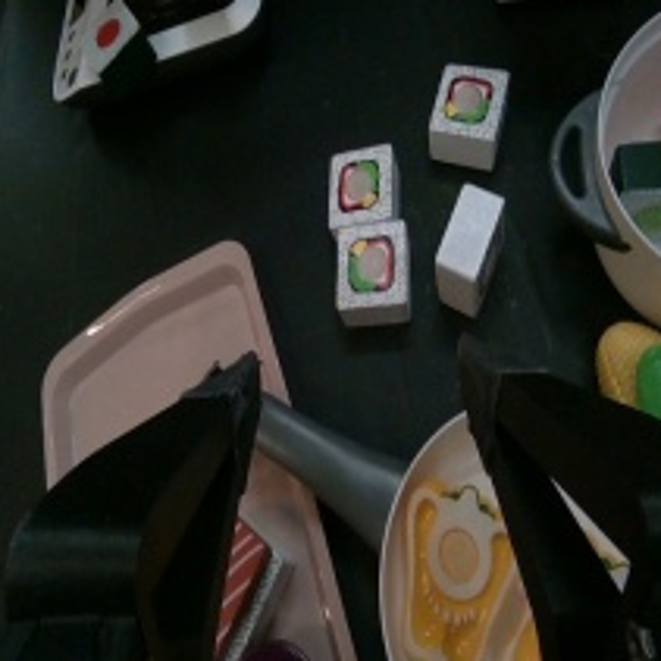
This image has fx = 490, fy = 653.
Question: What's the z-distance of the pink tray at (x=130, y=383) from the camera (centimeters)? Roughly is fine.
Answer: The pink tray at (x=130, y=383) sits about 30 cm away.

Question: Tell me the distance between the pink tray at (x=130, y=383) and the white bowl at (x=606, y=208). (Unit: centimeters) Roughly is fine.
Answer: 26 cm

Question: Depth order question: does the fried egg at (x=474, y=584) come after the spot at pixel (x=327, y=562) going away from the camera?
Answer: No.

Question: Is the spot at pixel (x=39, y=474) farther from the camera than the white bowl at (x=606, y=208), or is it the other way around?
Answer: My answer is the spot at pixel (x=39, y=474).

